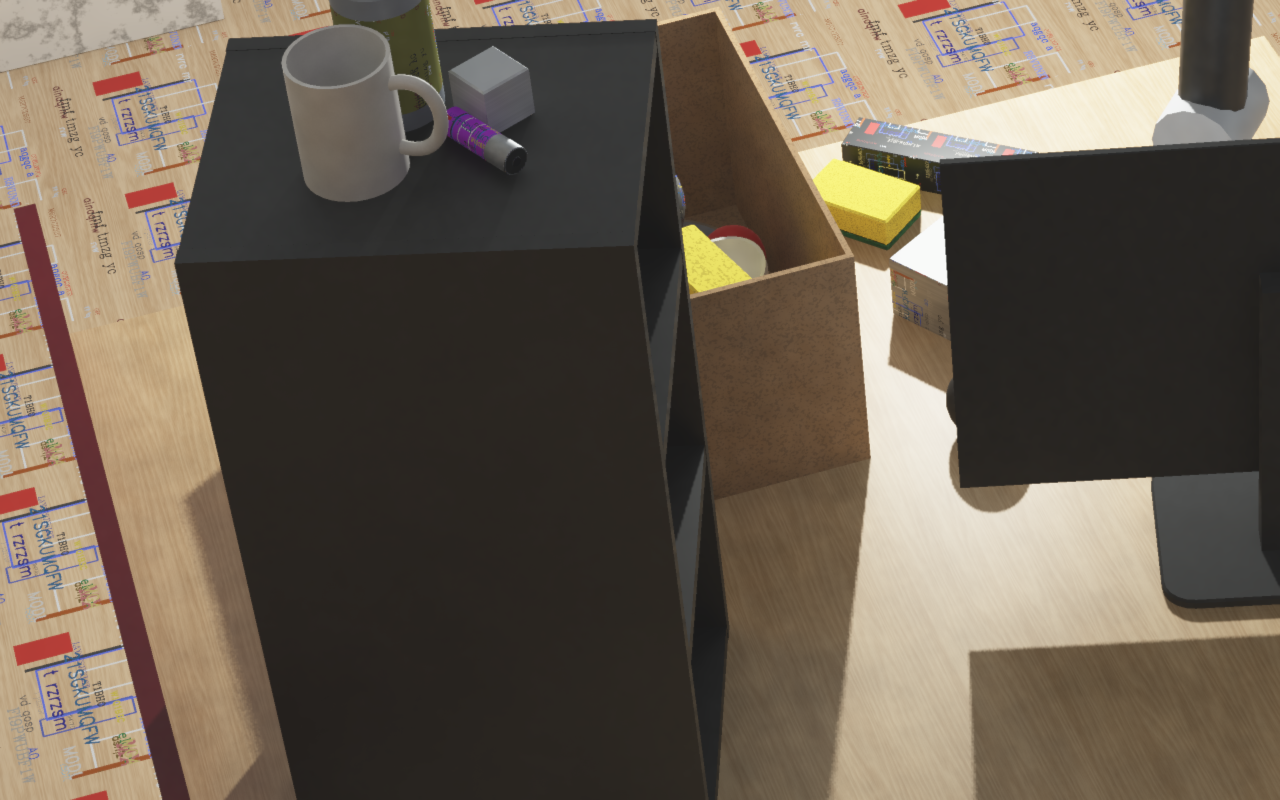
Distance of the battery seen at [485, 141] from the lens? 2.66 m.
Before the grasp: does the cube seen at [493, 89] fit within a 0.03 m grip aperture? Nope.
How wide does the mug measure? 0.10 m.
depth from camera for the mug 2.61 m.
